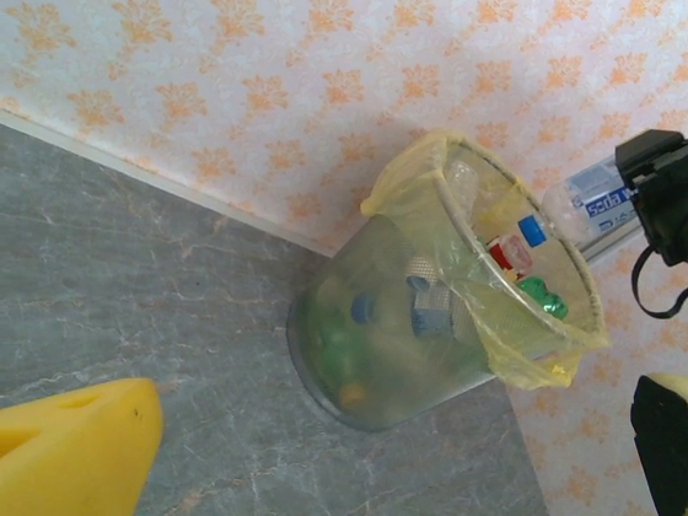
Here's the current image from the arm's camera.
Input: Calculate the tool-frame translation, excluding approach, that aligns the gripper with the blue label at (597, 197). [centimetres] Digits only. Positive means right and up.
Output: 20.0, -11.2
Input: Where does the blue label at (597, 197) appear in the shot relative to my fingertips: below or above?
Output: above
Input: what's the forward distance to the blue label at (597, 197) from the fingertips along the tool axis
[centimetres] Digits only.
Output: 37.2
